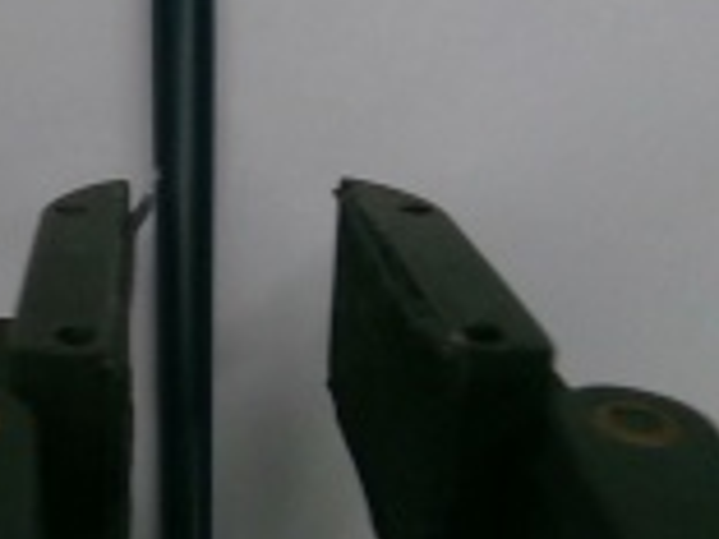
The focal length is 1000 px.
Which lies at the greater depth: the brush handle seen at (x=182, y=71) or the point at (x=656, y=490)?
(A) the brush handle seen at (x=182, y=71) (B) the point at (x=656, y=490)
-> A
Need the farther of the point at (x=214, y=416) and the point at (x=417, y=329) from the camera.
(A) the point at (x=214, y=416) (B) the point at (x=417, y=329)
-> A
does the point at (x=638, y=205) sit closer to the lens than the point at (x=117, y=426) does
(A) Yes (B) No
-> B
